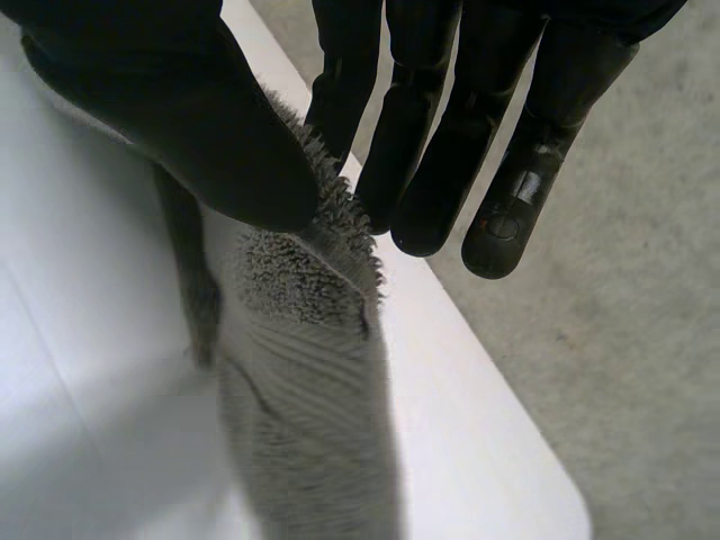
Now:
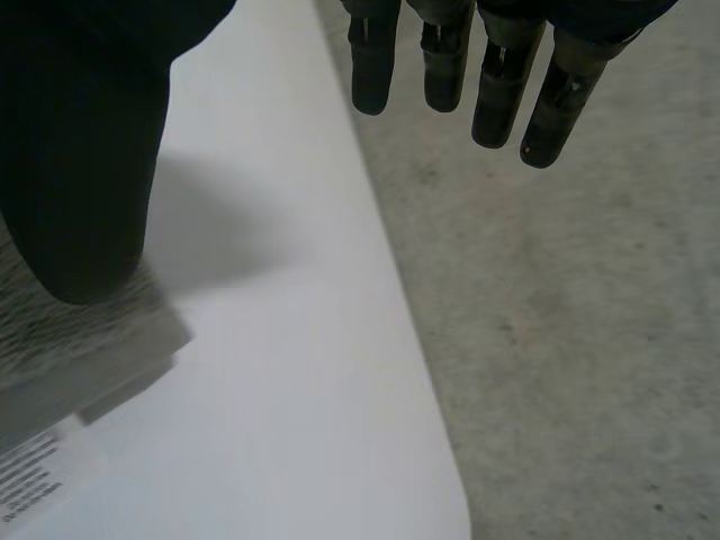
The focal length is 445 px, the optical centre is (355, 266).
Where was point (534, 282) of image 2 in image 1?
[571, 296]
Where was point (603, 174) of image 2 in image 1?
[595, 199]
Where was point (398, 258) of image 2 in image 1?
[460, 304]
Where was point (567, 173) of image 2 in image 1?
[567, 206]
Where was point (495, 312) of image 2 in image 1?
[548, 326]
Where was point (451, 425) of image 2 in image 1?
[544, 428]
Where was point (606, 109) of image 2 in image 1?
[580, 151]
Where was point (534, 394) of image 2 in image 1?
[603, 385]
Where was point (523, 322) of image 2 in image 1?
[573, 329]
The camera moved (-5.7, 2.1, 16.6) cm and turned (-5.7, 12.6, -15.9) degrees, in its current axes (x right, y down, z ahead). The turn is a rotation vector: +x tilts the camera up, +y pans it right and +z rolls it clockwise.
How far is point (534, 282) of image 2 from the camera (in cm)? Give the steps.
Same point in image 1: (571, 296)
Lens distortion: small
Corrected for the turn = (571, 296) rotated by (5.7, -12.6, 15.9) degrees = (451, 292)
Shift in x = 451 - 534 = -83 px
Pixels from centre = 451 - 355 = 96 px
Depth = (focal length × move right - pixels from centre × move ahead) / shift = (445 × (-5.7) - 96 × 16.6) / (-83) = (-2536.5 - 1593.6) / (-83) = -4130.1 / (-83) = 49.8 cm
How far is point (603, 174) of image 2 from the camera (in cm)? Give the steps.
Same point in image 1: (595, 199)
Lens distortion: small
Corrected for the turn = (595, 199) rotated by (5.7, -12.6, 15.9) degrees = (497, 212)
Shift in x = 497 - 603 = -106 px
Pixels from centre = 497 - 355 = 142 px
Depth = (focal length × move right - pixels from centre × move ahead) / shift = (445 × (-5.7) - 142 × 16.6) / (-106) = (-2536.5 - 2357.2) / (-106) = -4893.7 / (-106) = 46.2 cm
